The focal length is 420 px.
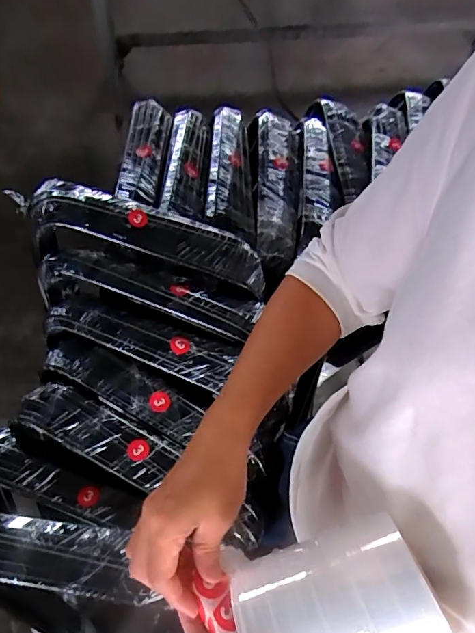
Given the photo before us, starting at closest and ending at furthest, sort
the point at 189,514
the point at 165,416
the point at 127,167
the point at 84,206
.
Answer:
the point at 189,514 → the point at 165,416 → the point at 84,206 → the point at 127,167

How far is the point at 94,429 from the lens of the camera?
466mm

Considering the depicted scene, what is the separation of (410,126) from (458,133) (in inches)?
22.93

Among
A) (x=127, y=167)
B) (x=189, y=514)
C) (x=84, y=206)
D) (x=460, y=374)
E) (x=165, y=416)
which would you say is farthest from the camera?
(x=127, y=167)

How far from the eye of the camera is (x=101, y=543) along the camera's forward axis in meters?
0.391

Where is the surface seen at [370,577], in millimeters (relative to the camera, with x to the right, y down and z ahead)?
(73, 144, 217)

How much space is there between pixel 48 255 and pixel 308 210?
0.386m

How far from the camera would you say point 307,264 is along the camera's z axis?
379 mm

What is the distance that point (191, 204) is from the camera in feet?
2.138

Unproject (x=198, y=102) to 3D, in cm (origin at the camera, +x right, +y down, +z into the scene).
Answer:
(-19.3, -95.6, 207.3)

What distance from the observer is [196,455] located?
0.897 ft

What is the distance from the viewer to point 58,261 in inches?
22.00

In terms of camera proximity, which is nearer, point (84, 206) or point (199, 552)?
point (199, 552)

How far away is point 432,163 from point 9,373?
4.200 feet

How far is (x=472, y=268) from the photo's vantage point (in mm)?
197

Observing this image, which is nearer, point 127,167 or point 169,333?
point 169,333

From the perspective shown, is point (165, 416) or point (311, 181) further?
point (311, 181)

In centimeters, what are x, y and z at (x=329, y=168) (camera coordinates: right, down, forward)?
(14.4, -23.1, 73.5)

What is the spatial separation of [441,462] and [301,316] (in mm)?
166

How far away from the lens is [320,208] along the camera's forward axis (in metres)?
0.676

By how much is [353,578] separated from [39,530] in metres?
0.331

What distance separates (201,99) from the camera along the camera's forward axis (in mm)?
2104

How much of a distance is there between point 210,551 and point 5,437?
13.18 inches
